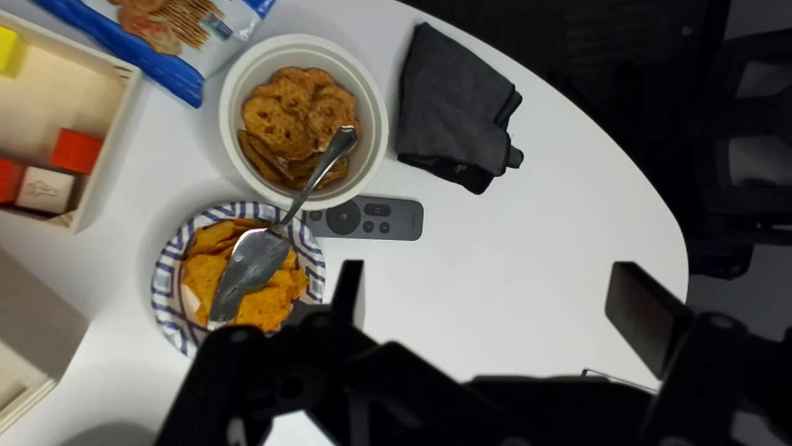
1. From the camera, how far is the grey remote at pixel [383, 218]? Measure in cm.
50.2 centimeters.
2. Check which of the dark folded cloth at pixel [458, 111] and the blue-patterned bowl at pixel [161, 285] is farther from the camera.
The dark folded cloth.
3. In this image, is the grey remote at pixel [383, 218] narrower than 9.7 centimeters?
Yes.
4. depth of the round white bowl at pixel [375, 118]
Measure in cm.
44.2 centimeters.
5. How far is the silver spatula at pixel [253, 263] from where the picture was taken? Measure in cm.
42.3 centimeters.
